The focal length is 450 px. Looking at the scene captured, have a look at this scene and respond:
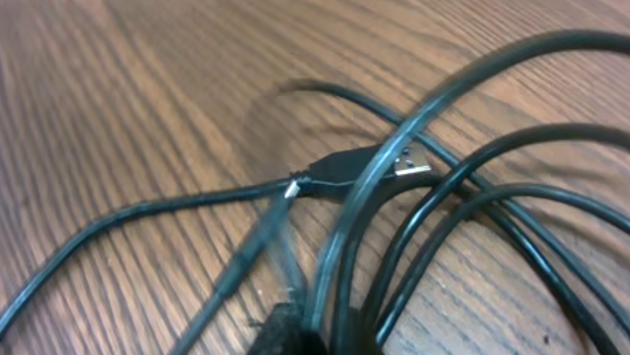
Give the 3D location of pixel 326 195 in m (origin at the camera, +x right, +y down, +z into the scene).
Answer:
(0.004, 0.006, 0.157)

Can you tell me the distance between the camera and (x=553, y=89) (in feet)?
0.625

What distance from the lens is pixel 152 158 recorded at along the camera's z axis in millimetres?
165

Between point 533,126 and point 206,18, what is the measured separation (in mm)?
155

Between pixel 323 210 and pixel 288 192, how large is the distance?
0.046 feet

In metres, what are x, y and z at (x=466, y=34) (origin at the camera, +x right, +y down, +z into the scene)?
(0.073, -0.069, 0.209)

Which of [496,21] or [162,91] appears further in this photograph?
[496,21]

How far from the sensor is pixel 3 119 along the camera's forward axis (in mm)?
174

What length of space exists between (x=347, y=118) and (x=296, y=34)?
0.181ft

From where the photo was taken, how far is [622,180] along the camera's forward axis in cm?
16.4

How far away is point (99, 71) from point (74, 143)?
0.038 metres

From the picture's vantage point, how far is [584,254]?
5.80 inches

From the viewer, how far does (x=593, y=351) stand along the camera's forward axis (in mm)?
130

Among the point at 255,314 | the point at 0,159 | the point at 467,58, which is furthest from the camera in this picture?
the point at 467,58

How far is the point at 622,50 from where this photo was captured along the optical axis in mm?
207

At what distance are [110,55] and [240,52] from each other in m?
0.057

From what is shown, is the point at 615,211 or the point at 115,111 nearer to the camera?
the point at 615,211

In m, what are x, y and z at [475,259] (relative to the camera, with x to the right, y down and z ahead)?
(0.053, 0.027, 0.146)

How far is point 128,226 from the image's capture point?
149mm

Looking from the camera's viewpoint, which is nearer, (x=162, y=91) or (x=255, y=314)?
(x=255, y=314)

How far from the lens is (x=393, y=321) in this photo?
0.433ft

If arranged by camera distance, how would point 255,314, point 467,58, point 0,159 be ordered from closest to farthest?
point 255,314, point 0,159, point 467,58

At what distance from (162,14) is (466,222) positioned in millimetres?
167
